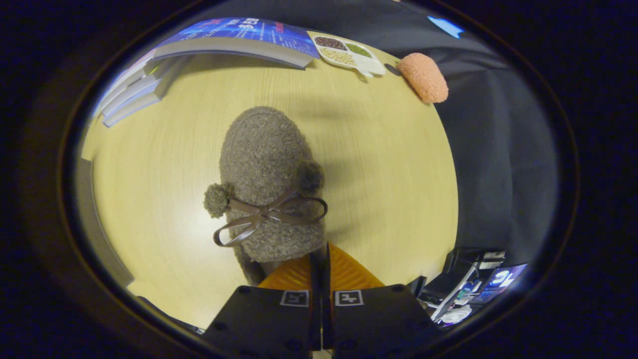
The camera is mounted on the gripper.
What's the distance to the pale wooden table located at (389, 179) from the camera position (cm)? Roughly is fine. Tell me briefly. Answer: Close to 23 cm.
